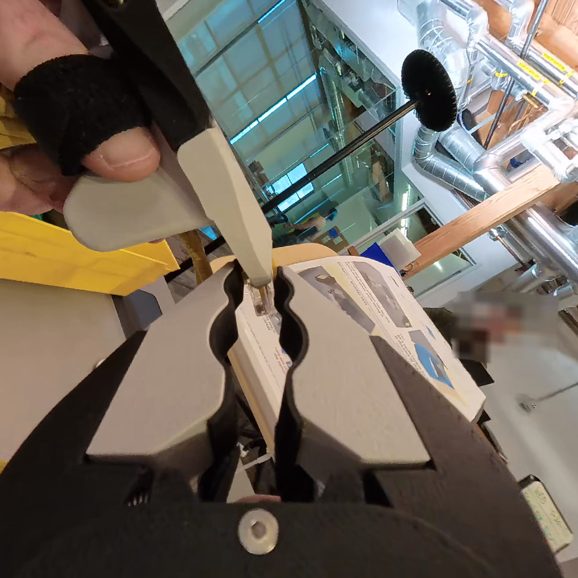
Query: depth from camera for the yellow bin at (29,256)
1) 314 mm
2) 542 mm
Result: 1)
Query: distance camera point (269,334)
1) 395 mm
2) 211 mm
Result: 1)
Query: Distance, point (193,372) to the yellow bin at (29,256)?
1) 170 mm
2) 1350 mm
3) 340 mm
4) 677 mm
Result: 3)
